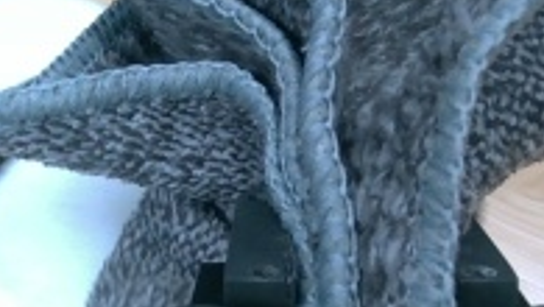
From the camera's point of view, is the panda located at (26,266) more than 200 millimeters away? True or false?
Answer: false
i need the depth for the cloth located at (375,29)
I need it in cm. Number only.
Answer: 9
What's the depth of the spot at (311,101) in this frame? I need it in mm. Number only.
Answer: 90
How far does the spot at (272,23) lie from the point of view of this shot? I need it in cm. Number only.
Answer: 10
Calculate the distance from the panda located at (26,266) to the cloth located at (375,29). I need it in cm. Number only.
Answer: 9
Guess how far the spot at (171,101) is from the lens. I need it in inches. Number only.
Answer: 4
